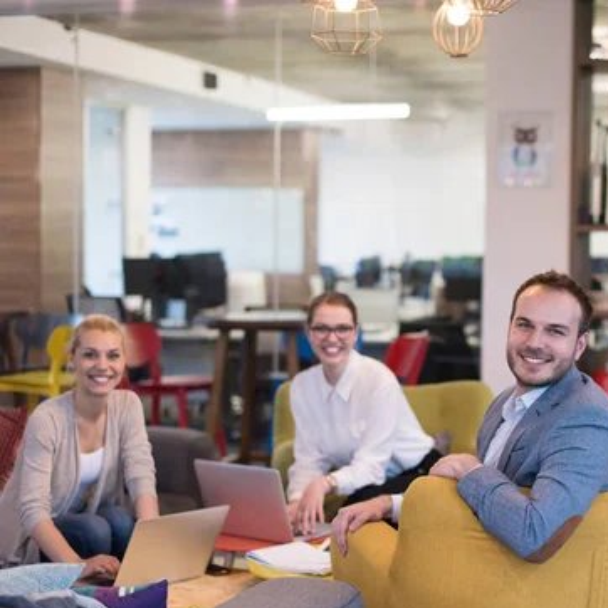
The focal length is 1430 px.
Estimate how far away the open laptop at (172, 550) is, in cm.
359.0
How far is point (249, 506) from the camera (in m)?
3.98
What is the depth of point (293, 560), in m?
3.68
